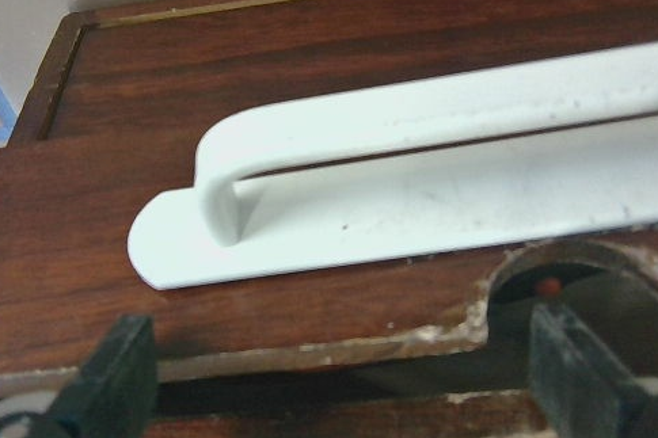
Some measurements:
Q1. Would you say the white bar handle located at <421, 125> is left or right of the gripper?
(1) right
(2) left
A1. 1

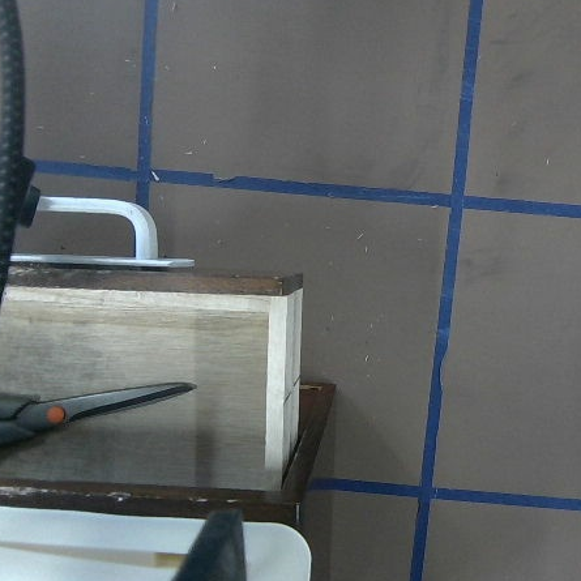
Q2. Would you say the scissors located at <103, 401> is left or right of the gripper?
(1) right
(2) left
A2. 2

